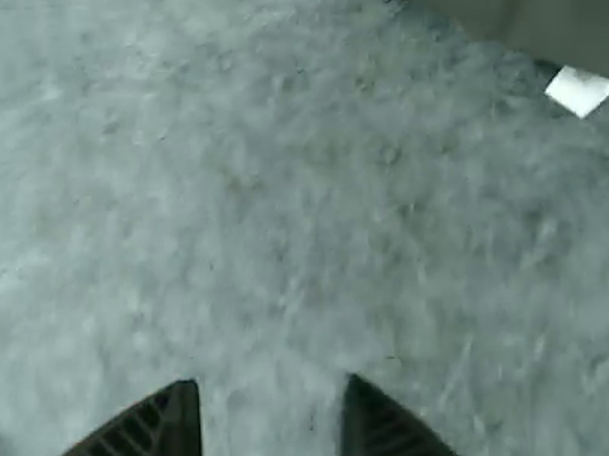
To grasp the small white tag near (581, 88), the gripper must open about 17 millimetres.
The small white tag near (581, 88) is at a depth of 222 millimetres.
